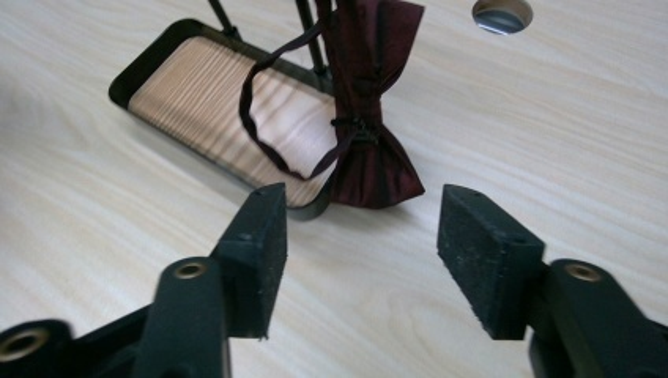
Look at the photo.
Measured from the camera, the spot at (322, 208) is 22.8 centimetres away.
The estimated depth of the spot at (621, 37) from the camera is 26.9 centimetres.
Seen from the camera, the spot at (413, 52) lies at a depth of 28.6 centimetres.
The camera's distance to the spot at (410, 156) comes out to 24.9 centimetres.
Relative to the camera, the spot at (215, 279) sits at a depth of 6.5 centimetres.
